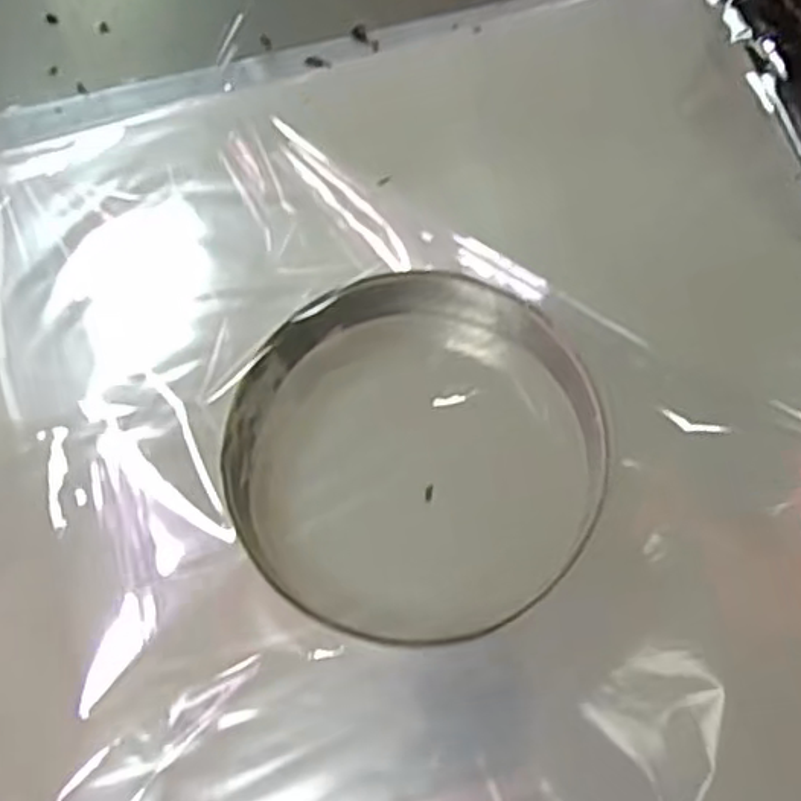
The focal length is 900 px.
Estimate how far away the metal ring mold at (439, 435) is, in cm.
44.2
